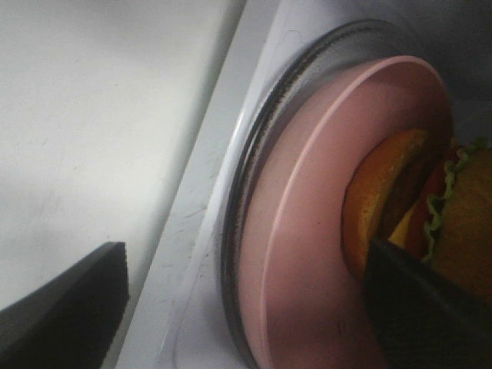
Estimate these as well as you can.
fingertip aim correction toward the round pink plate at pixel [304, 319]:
3.7 cm to the right / 9.7 cm down
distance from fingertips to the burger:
14.3 cm
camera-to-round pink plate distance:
23.5 cm
